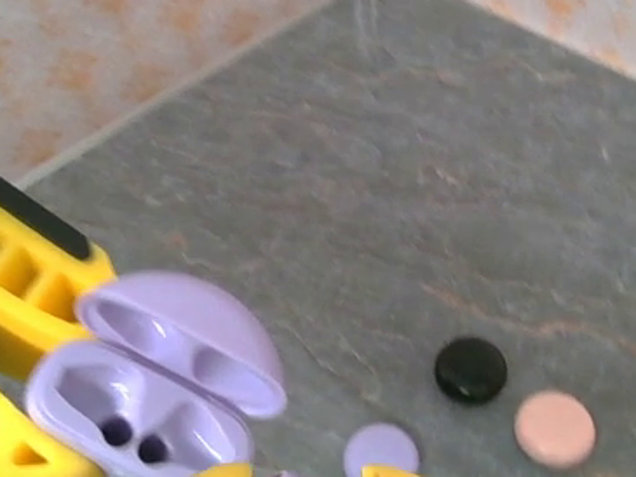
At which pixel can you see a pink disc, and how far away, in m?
(554, 429), 0.433 m

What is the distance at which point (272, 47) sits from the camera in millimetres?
766

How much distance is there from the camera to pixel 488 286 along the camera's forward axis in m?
0.528

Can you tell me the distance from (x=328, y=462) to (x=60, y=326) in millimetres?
341

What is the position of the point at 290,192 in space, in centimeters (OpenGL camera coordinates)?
(-2.5, 4.2, -62.0)

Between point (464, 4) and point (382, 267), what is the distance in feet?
1.249

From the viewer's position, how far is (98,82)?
0.760m

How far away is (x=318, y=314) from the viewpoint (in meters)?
0.533

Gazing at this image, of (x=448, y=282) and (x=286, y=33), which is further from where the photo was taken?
(x=286, y=33)

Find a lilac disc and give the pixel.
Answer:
[378, 453]

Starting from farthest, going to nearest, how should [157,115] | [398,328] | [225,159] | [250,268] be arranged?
[157,115]
[225,159]
[250,268]
[398,328]

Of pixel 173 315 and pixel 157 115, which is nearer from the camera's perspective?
pixel 173 315

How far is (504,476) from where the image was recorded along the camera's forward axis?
17.19 inches

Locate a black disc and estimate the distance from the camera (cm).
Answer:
(469, 371), 46.3 cm

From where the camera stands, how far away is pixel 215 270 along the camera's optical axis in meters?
0.572

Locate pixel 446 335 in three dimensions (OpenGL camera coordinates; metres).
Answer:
(0.095, -0.072, -0.506)

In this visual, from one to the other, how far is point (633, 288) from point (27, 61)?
60.7 centimetres

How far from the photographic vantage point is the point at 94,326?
143 mm

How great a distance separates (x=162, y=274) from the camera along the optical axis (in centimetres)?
14.2

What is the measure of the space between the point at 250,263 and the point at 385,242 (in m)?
0.115
